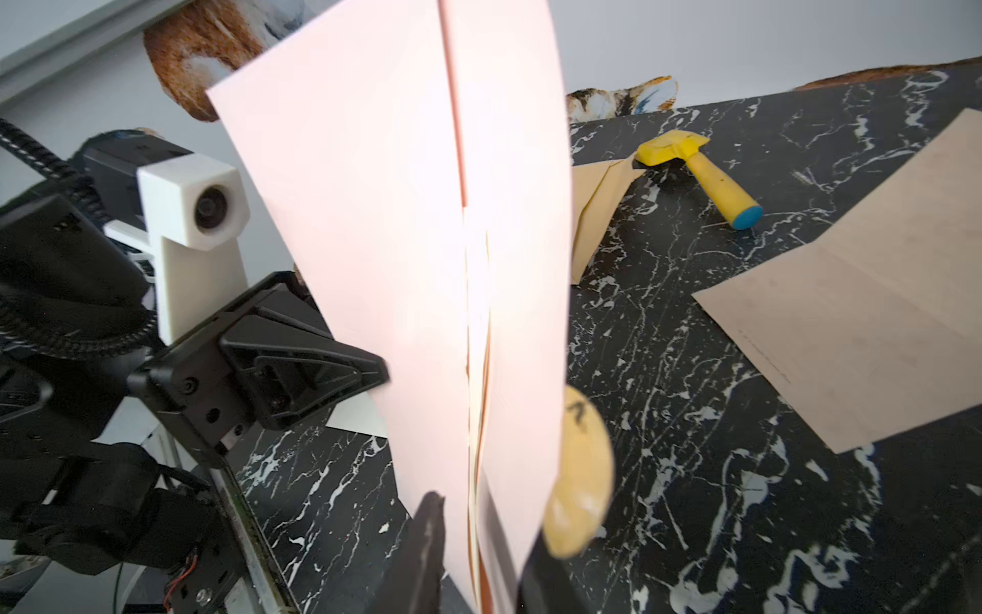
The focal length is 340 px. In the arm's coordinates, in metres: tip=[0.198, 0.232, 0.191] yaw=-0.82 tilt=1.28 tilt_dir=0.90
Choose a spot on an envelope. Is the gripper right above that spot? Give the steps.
Envelope: pixel (372, 238)
Where the gripper would land: (478, 507)
Error right in the image ≈ -0.028 m
Error up in the image ≈ 0.083 m
Image right, in the arm's axes = (cos(yaw), sin(yaw)) = (cos(-0.82), sin(-0.82)) = (0.682, -0.731)
Image up, in the arm's axes = (-sin(yaw), cos(yaw)) = (0.731, 0.682)
Move = error right · image right + error up · image up = -0.028 · (0.682, -0.731) + 0.083 · (0.731, 0.682) = (0.042, 0.077) m
Target = tip + move = (0.198, 0.232) + (0.042, 0.077) = (0.240, 0.309) m
Length of the move = √(0.042² + 0.077²) = 0.088 m
Lined up (within 0.02 m)? 0.088 ≥ 0.02, so no
